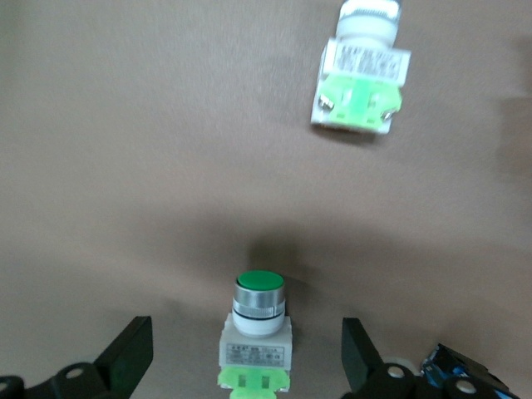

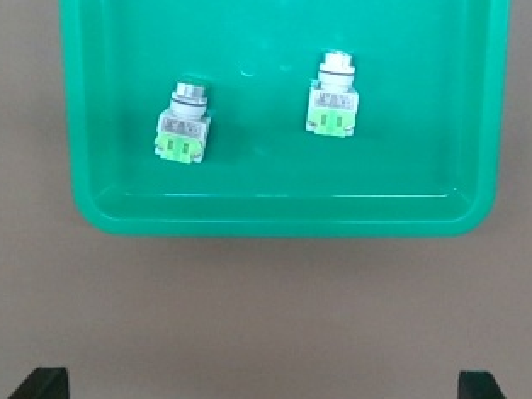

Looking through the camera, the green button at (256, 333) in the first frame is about 163 millimeters away.
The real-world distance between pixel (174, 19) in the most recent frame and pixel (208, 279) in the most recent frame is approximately 220 millimeters.
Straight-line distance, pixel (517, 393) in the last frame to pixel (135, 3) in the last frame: 474 millimeters.
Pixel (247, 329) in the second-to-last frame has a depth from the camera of 162 millimeters.
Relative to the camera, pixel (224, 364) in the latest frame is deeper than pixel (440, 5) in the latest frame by 104 millimeters.
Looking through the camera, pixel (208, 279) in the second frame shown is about 576 millimeters away.
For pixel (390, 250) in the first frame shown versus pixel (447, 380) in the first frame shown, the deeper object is pixel (390, 250) in the first frame shown.
